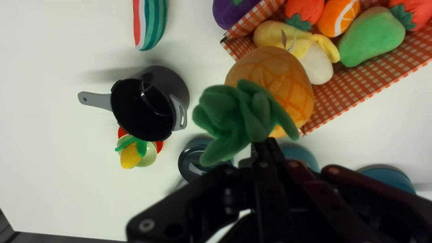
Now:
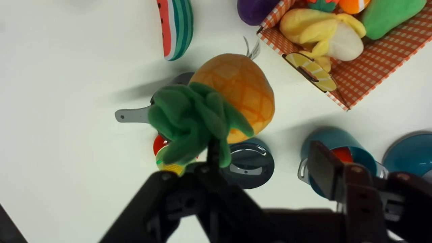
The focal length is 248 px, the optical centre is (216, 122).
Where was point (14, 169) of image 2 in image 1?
out of view
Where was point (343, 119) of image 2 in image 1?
[308, 139]
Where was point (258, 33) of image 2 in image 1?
[221, 42]
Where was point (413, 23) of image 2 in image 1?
[387, 59]
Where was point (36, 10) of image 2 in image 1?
out of view
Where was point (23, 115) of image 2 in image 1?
out of view
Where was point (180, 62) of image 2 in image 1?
[151, 54]
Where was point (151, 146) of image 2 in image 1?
[114, 131]
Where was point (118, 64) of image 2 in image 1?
[88, 44]
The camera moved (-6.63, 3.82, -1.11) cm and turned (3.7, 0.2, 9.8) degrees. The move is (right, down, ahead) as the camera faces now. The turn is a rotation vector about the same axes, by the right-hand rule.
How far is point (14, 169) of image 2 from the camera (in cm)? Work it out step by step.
In image 1: out of view, so can't triangulate
Estimated depth ≈ 58.6 cm
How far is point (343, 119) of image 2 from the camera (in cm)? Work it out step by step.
In image 1: (308, 139)
Lens distortion: small
Corrected for the turn = (308, 139) rotated by (-3.7, -0.2, -9.8) degrees = (310, 139)
Disparity in x = 310 - 343 = -33 px
Pixels from centre = 310 - 216 = 94 px
Depth = (focal length * move right - pixels from centre * move ahead) / disparity = (248 * (-6.63) - 94 * (-1.11)) / (-33) = (-1644.24 - (-104.34)) / (-33) = -1539.9 / (-33) = 46.7 cm
